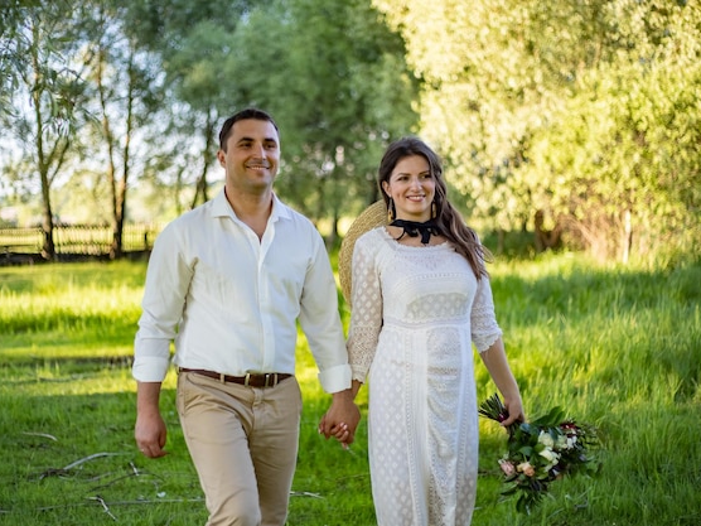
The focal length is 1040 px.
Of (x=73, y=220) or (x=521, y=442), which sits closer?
(x=521, y=442)

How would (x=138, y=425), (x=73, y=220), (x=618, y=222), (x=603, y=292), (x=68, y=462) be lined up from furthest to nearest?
(x=73, y=220) → (x=618, y=222) → (x=603, y=292) → (x=68, y=462) → (x=138, y=425)

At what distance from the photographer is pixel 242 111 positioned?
158 inches

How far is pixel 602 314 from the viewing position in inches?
412

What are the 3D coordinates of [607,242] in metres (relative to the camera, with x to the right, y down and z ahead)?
(4.22, -0.33, 17.01)

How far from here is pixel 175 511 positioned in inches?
239

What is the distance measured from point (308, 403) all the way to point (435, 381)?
16.0ft

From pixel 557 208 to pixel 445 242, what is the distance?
13672 mm

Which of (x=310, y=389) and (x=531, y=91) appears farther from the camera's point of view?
(x=531, y=91)

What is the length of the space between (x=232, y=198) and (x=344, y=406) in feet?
3.05

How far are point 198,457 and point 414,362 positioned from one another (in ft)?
2.91

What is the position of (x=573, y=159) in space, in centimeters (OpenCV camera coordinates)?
(353, -164, 1640)

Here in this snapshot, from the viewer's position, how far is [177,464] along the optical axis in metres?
7.19

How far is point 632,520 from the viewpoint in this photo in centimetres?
551

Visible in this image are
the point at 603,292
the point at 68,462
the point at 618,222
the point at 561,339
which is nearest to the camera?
the point at 68,462

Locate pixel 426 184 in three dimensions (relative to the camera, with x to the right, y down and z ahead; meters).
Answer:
(0.30, -0.31, 4.13)

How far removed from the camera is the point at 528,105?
1756cm

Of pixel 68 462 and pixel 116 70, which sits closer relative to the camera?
pixel 68 462

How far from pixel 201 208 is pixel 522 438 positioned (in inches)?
61.7

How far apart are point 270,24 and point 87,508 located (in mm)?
22264

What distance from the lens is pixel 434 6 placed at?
17351mm

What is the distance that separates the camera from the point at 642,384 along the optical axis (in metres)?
7.78

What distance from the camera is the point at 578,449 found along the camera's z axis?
419cm
